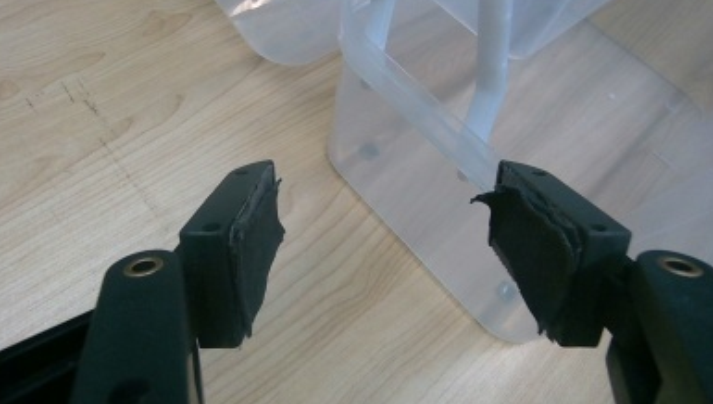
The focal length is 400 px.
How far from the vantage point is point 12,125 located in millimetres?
230

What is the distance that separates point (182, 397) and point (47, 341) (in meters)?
0.03

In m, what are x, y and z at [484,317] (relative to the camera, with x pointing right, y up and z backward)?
(0.070, -0.063, -0.219)

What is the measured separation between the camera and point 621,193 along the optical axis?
287mm

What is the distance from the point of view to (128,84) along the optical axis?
0.841ft

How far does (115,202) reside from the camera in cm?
22.0

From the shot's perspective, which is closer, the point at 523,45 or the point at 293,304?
the point at 523,45

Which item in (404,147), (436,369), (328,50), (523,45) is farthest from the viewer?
(328,50)

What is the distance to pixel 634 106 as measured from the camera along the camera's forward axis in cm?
33.2

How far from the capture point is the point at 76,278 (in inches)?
7.85

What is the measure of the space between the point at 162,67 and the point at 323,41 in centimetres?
11.3

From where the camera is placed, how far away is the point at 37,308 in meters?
0.19

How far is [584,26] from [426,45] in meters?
0.17

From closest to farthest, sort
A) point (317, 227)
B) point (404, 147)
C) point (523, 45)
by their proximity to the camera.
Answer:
point (523, 45) < point (404, 147) < point (317, 227)

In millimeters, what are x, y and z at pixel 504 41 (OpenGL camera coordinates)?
(50, 54, -134)

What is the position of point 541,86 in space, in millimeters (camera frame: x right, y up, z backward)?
(150, 94, -323)

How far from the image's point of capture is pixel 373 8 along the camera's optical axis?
164 millimetres

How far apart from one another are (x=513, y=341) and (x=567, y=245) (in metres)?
0.17

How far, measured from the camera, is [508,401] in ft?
0.69

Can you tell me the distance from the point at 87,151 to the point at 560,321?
0.25 metres

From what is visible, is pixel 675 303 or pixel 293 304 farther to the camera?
pixel 293 304

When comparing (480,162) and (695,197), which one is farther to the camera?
(695,197)

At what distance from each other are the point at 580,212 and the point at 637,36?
0.41 m
